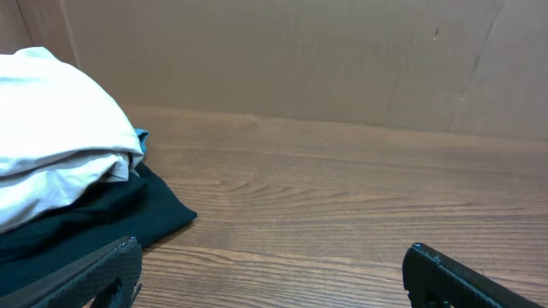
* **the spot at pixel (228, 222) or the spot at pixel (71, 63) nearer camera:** The spot at pixel (228, 222).
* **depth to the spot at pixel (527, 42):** 53.3 cm.
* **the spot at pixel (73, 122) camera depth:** 25.9 cm.
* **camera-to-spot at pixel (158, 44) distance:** 55.2 cm.
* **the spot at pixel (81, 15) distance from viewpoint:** 53.1 cm.
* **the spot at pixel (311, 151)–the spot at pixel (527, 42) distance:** 47.5 cm.
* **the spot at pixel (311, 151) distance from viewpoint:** 49.7 cm.
